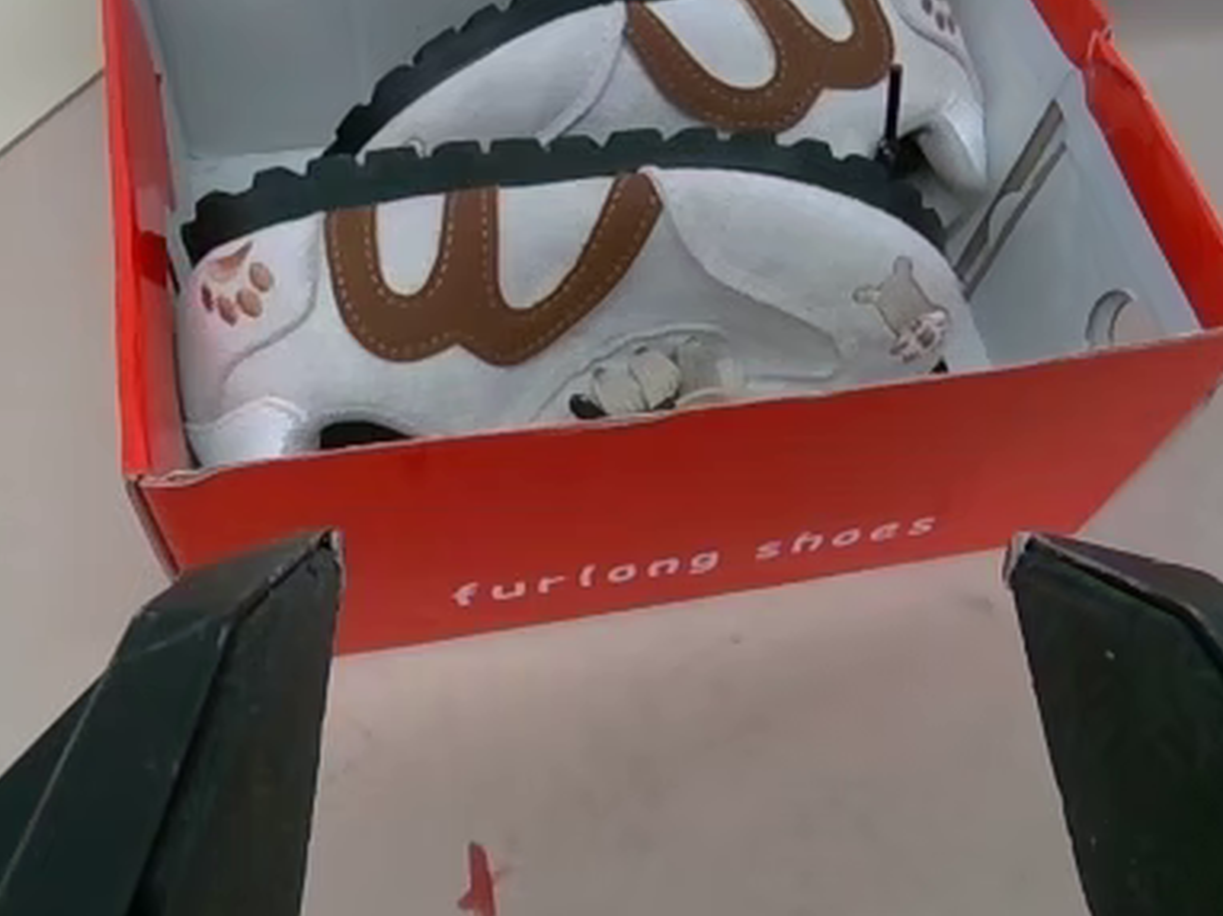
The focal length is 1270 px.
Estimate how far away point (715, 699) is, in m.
0.26
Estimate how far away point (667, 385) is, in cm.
24.7
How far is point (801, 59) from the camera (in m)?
0.27
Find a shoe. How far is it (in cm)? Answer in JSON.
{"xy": [507, 286], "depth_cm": 22.5}
